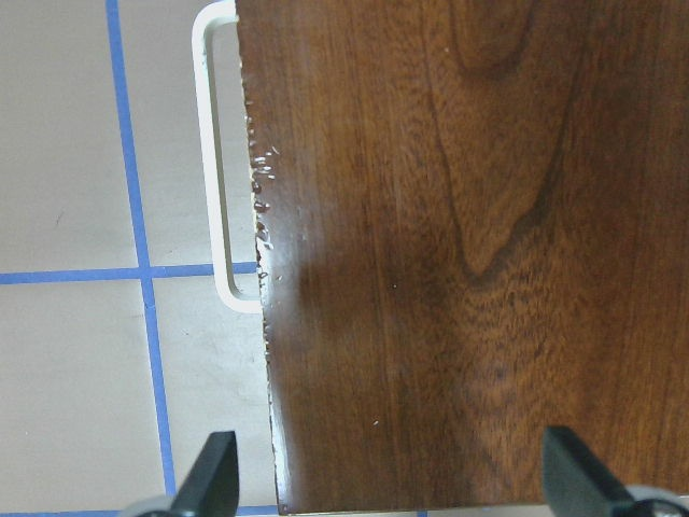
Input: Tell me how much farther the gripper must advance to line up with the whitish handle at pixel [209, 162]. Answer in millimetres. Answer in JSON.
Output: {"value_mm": 120}
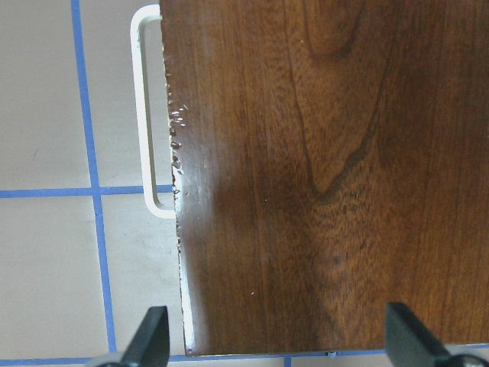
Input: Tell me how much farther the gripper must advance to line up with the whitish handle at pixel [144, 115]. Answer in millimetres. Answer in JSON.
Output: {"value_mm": 130}
